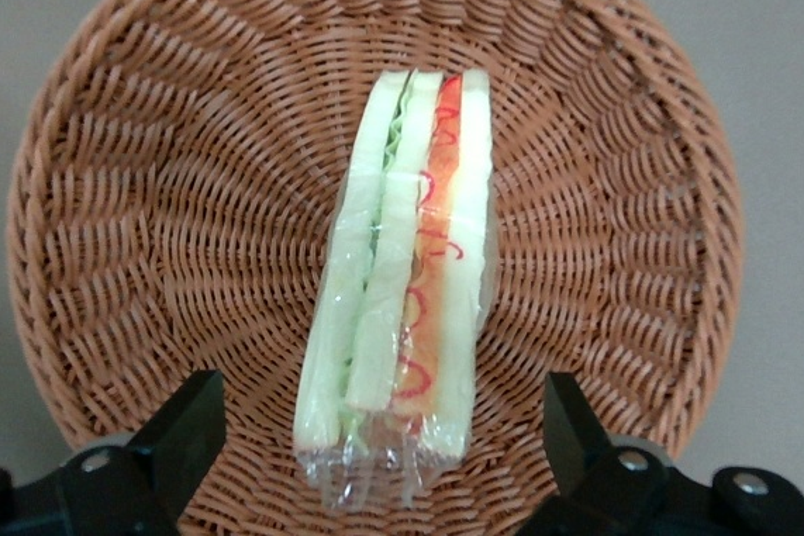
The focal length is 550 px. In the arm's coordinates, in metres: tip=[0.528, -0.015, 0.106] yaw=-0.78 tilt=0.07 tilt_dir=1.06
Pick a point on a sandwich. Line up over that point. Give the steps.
Sandwich: at (404, 269)
Where the gripper would land: (388, 380)
Offset right in the picture ≈ 0.005 m
Offset up in the picture ≈ 0.032 m
Picture right, in the arm's axes = (cos(yaw), sin(yaw)) = (cos(-0.78), sin(-0.78)) = (0.711, -0.703)
Picture up, in the arm's axes = (-sin(yaw), cos(yaw)) = (0.703, 0.711)
Move = offset right · picture right + offset up · picture up = 0.005 · (0.711, -0.703) + 0.032 · (0.703, 0.711) = (0.026, 0.019) m
Target = tip + move = (0.528, -0.015) + (0.026, 0.019) = (0.554, 0.004) m
Length of the move = √(0.026² + 0.019²) = 0.032 m
Lined up before the move (within 0.02 m)? 0.032 ≥ 0.02, so no
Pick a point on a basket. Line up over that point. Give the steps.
Basket: at (159, 184)
Where the gripper would land: (388, 380)
Offset right in the picture ≈ -0.116 m
Offset up in the picture ≈ 0.054 m
Picture right, in the arm's axes = (cos(yaw), sin(yaw)) = (cos(-0.78), sin(-0.78)) = (0.711, -0.703)
Picture up, in the arm's axes = (-sin(yaw), cos(yaw)) = (0.703, 0.711)
Move = offset right · picture right + offset up · picture up = -0.116 · (0.711, -0.703) + 0.054 · (0.703, 0.711) = (-0.045, 0.120) m
Target = tip + move = (0.528, -0.015) + (-0.045, 0.120) = (0.483, 0.105) m
Length of the move = √((-0.045)² + 0.120²) = 0.128 m
Lined up before the move (within 0.02 m)? 0.128 ≥ 0.02, so no
